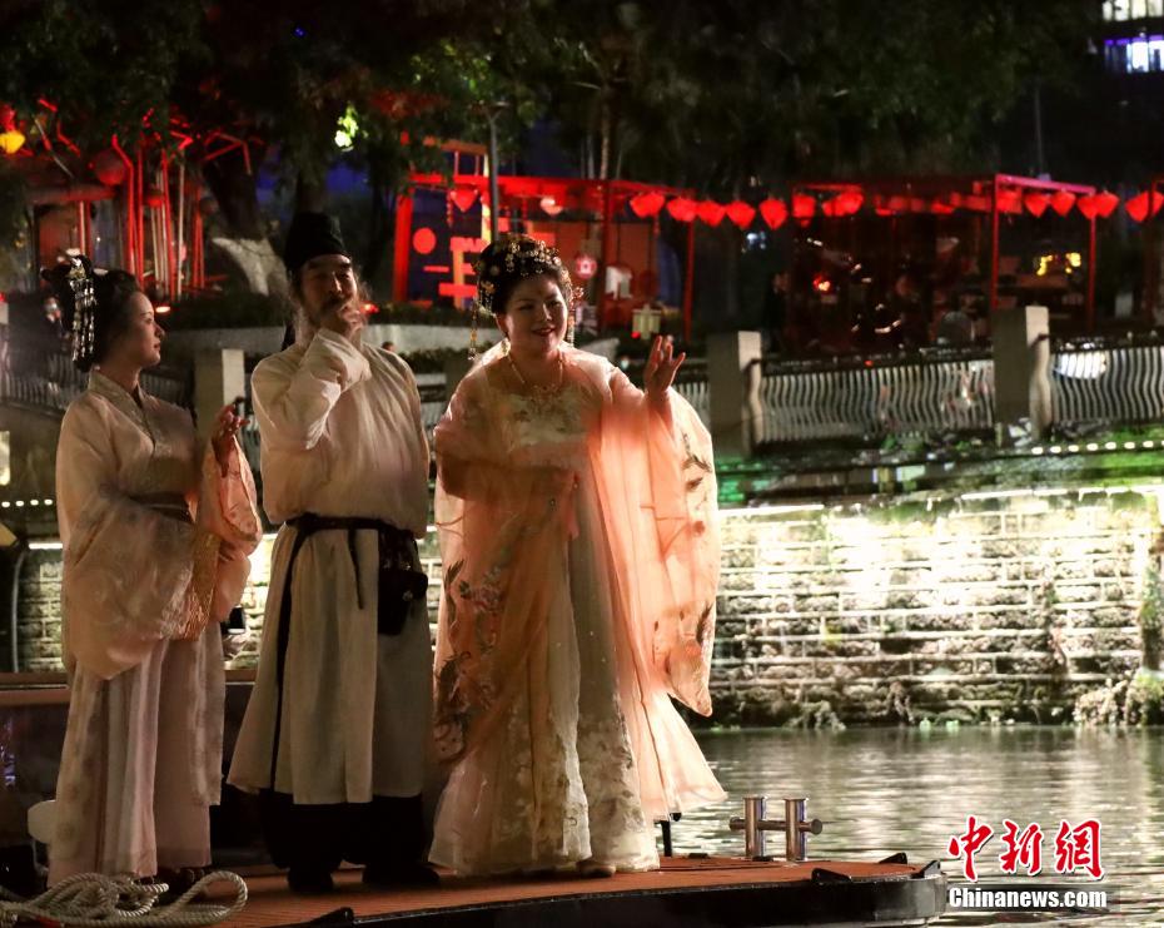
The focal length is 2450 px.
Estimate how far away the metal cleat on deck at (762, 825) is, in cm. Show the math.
Endpoints: (728, 825), (823, 825)
True size ≈ 27.7 cm
Apparent size = 823 − 728 = 95 px
Distance = focal length × true size / apparent size = 2450 × 27.7 / 95 = 714.4 cm
